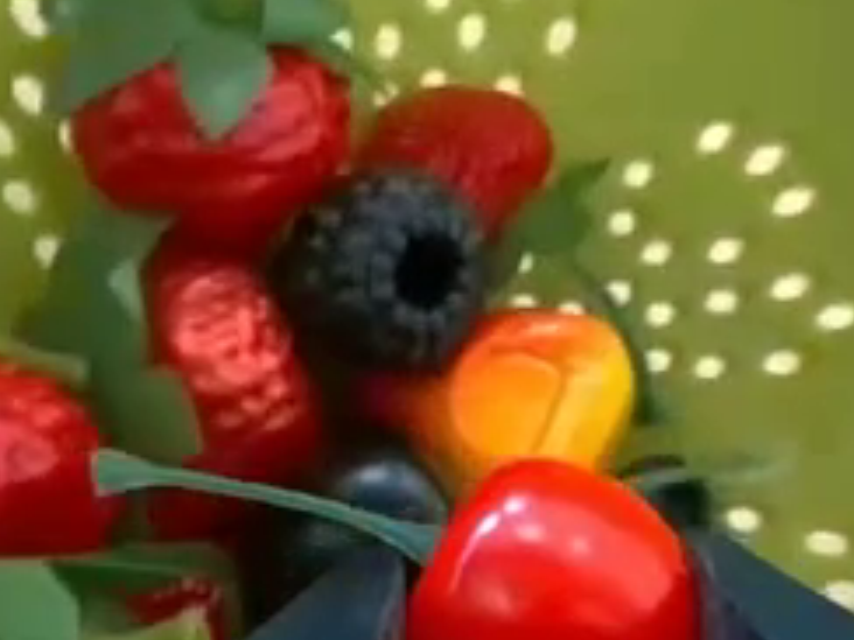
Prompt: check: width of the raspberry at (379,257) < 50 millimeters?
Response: Yes

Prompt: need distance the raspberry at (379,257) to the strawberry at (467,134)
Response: 26 millimeters

